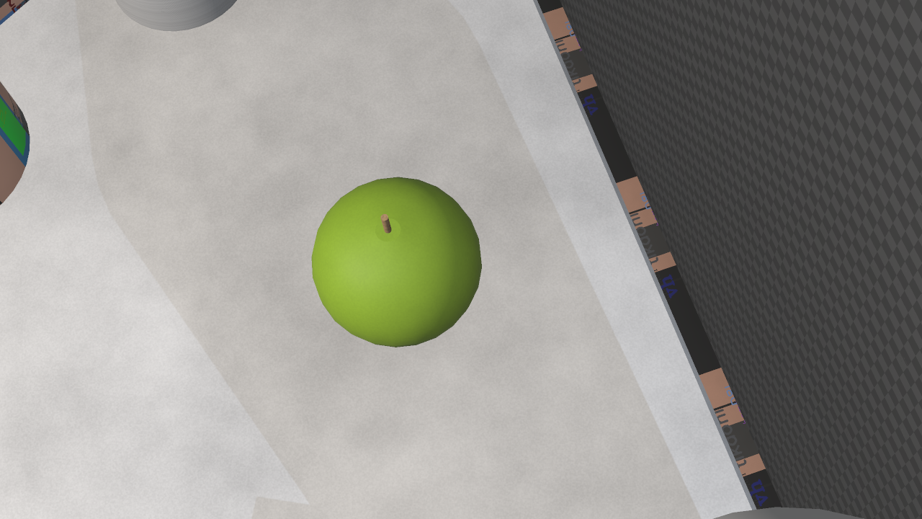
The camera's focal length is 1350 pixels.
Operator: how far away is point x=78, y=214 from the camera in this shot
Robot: Approximately 20.9 inches
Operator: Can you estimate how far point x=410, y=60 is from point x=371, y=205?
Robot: Approximately 4.2 inches
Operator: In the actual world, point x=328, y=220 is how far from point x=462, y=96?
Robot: Approximately 3.9 inches
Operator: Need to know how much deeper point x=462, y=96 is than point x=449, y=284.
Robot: Approximately 3.1 inches
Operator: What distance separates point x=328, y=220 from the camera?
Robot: Approximately 18.6 inches
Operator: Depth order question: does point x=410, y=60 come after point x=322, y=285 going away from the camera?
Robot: Yes
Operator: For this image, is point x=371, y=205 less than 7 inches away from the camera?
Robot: No
